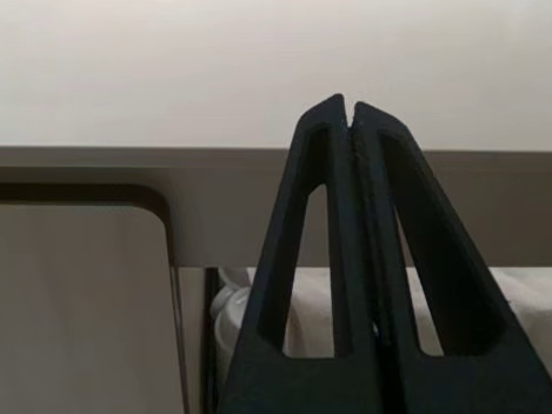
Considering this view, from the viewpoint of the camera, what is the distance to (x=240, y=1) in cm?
48.1

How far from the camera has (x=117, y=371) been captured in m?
0.517

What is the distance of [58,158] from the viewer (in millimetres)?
383

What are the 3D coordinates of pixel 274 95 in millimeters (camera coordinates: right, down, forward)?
(-1, -61, 414)

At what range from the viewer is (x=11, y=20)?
45.6 cm

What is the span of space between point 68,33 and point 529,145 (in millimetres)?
269

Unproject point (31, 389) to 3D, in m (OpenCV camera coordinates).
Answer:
(-0.168, 0.124, 0.531)

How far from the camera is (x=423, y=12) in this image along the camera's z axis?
0.479m

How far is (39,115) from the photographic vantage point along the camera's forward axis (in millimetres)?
394

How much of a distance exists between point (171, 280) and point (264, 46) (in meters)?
0.147

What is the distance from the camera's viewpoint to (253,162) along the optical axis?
0.390 metres

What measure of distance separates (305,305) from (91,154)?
0.369 meters

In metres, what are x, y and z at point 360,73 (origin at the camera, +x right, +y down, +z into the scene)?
(0.048, -0.076, 0.432)

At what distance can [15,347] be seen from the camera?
19.42 inches

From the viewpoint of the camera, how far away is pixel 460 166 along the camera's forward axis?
1.297 feet
